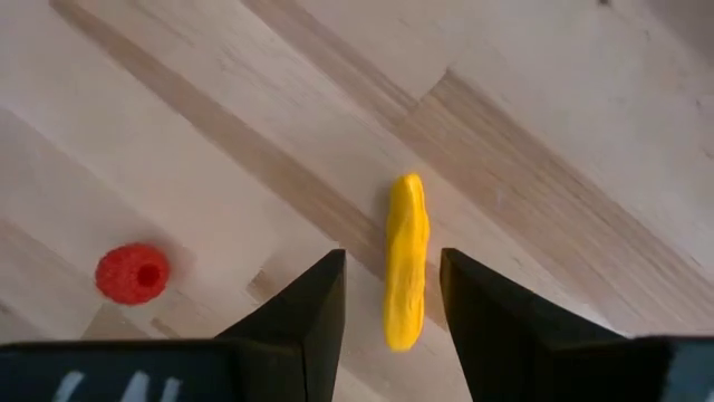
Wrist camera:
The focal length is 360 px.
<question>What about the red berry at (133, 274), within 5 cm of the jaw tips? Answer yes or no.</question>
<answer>No</answer>
